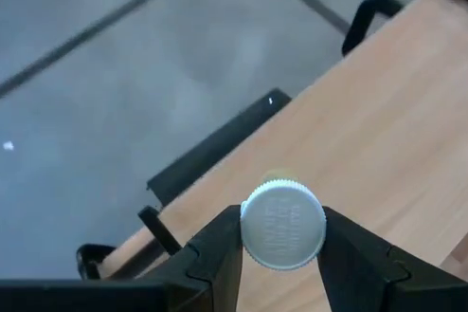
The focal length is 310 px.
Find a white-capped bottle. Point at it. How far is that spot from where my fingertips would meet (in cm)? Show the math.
Where the fingertips would meet: at (284, 221), depth ≈ 11.0 cm
White-capped bottle: at (282, 224), depth ≈ 9.1 cm
Ahead = object depth − fingertip depth = 9.1 − 11.0 = -1.9 cm
Right of the fingertips ≈ -0.2 cm
Down from the fingertips ≈ -0.2 cm
Distance = √(ahead² + right² + down²) = √((-1.9)² + (-0.2)² + (-0.2)²) = 1.9 cm
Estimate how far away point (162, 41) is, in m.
1.55
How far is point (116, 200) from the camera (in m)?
1.30
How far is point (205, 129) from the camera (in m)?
1.40
